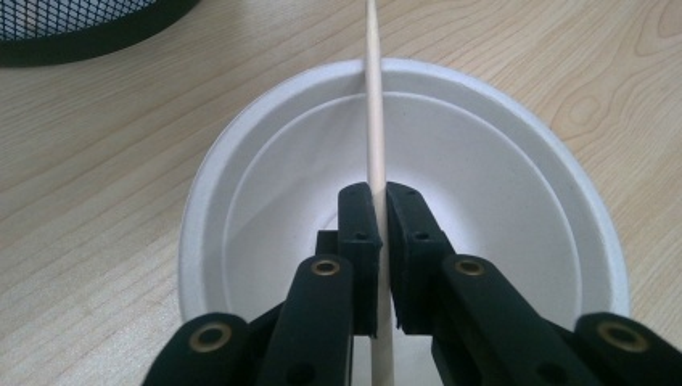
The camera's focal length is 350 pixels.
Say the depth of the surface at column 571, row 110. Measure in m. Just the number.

0.192

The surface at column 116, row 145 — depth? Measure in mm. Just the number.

150

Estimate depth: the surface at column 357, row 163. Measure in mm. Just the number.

147

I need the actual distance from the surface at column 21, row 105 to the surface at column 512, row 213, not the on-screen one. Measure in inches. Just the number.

8.4

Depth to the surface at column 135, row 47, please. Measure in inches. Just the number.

6.7

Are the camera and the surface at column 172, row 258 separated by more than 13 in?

nope

